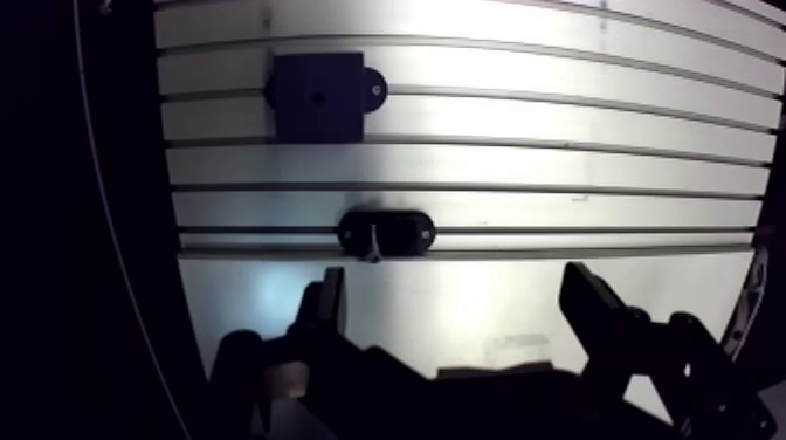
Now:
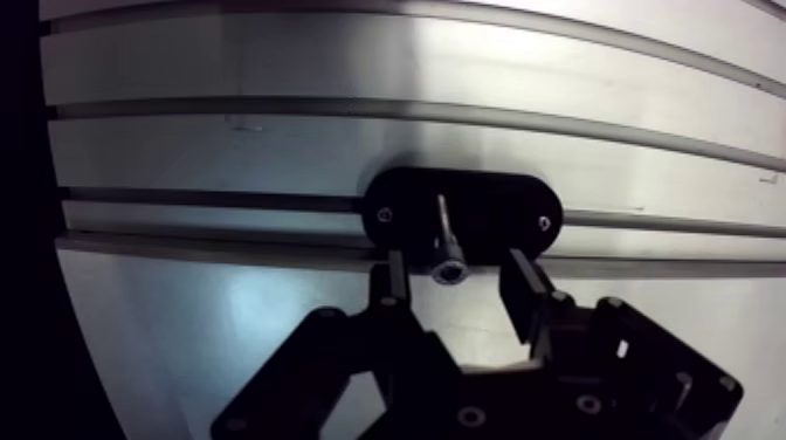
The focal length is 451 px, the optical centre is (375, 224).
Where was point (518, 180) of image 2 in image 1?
[411, 215]
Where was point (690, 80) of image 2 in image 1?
[509, 153]
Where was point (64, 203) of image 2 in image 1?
[180, 234]
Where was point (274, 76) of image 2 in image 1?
[293, 173]
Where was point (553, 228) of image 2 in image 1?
[431, 236]
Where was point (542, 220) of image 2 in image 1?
[424, 233]
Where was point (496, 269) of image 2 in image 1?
[406, 258]
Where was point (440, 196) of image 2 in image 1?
[373, 224]
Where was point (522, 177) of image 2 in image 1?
[414, 213]
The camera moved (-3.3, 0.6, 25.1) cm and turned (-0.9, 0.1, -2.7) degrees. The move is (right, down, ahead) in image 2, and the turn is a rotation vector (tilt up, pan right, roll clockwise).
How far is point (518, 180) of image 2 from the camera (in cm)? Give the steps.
Same point in image 1: (411, 215)
Lens distortion: small
With the camera's turn undone = (411, 215) rotated by (0.9, -0.1, 2.7) degrees = (411, 210)
Disparity in x = 411 − 518 = -107 px
Pixels from centre = 411 − 375 = 36 px
Depth = (focal length × move right − pixels from centre × move ahead) ÷ disparity = (451 × (-3.3) − 36 × 25.1) ÷ (-107) = (-1488.3 − 903.6) ÷ (-107) = -2391.9 ÷ (-107) = 22.4 cm
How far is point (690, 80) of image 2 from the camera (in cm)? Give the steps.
Same point in image 1: (509, 153)
Lens distortion: too large to triangulate
Estimated depth ≈ 19.5 cm
